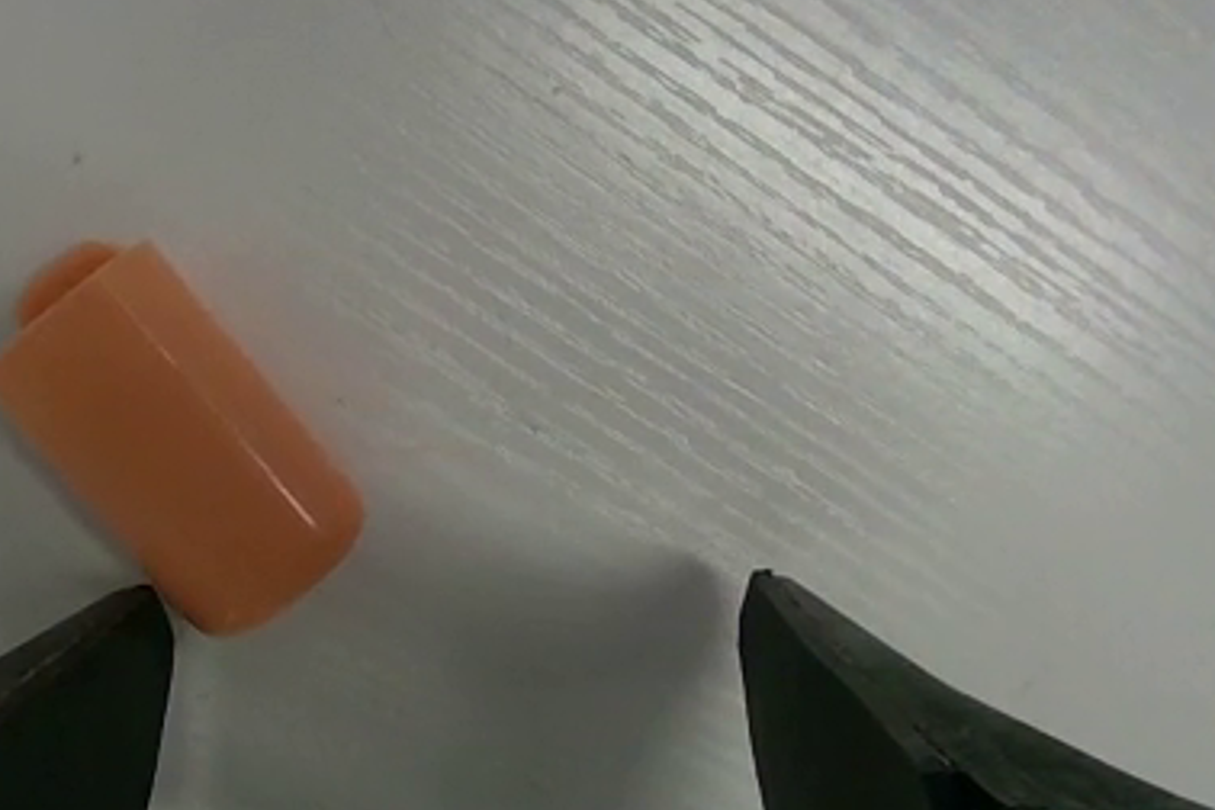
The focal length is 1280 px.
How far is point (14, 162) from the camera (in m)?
0.139
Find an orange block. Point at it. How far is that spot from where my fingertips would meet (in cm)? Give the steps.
Where the fingertips would meet: at (453, 611), depth ≈ 14.9 cm
Orange block: at (123, 380), depth ≈ 13.5 cm
Forward = object depth - fingertip depth = 13.5 - 14.9 = -1.4 cm
Right of the fingertips ≈ -3.4 cm
Down from the fingertips ≈ -2.6 cm
Total distance = sqrt(forward^2 + right^2 + down^2) = sqrt((-1.4)^2 + (-3.4)^2 + (-2.6)^2) = 4.5 cm
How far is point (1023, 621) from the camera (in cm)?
16.0
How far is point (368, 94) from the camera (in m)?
0.142
